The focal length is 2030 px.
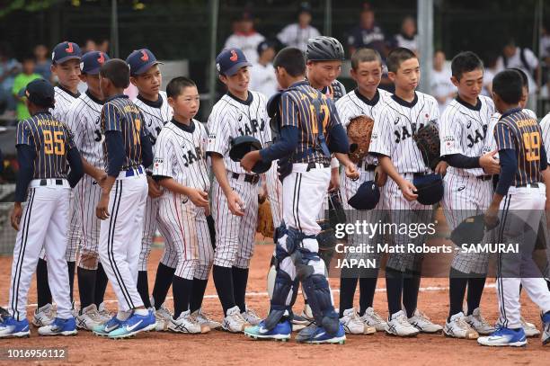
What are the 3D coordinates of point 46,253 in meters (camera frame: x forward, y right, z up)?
(15.71, -1.77, -0.54)

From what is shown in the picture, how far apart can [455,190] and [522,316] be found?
2100 mm

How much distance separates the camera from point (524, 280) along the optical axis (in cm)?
1468

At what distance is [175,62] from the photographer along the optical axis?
29297 mm

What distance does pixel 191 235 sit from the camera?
625 inches

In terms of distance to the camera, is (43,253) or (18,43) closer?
(43,253)

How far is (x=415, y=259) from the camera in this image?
16172mm

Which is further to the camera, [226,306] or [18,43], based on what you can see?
[18,43]

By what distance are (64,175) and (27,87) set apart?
0.73m

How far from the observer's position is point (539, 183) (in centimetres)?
1473

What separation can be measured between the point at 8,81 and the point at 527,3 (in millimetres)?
8771

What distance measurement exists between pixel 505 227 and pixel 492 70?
19027 millimetres

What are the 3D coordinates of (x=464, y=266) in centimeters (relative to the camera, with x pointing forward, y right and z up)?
(1589, 148, -65)

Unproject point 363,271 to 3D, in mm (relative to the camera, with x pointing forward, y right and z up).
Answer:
(16250, 707, -703)

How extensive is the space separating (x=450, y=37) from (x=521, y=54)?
3.93 ft

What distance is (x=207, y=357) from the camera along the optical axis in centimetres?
1410

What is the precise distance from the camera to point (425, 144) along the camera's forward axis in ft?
52.0

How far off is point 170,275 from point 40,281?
1.06 metres

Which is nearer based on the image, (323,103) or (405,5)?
(323,103)

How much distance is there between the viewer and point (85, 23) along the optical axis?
28.3 metres

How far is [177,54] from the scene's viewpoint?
29469 mm
